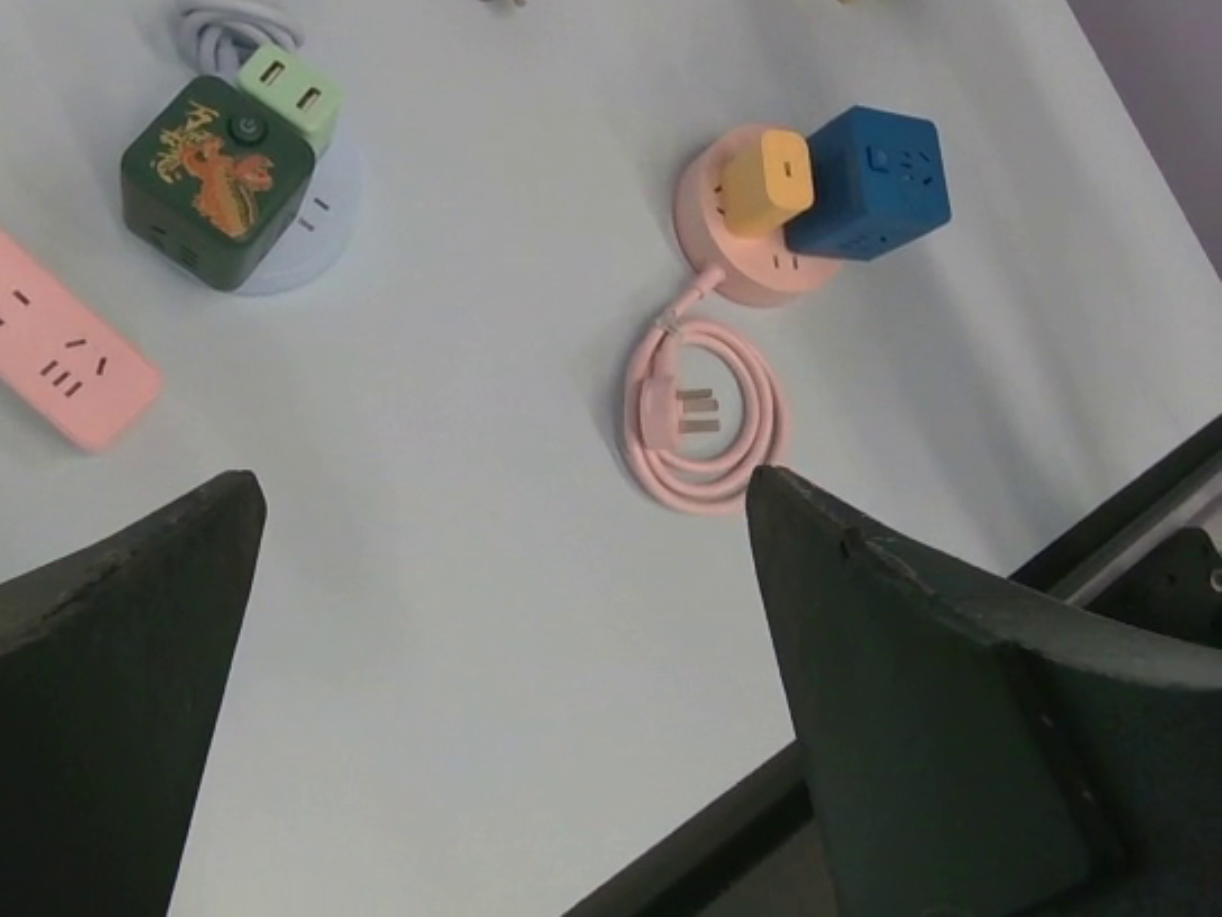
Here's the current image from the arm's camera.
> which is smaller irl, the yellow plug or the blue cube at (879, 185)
the yellow plug
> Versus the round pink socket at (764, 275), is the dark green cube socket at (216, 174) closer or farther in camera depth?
closer
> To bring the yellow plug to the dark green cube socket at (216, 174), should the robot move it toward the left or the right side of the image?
left
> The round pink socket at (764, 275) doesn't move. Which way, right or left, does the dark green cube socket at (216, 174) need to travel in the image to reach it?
right
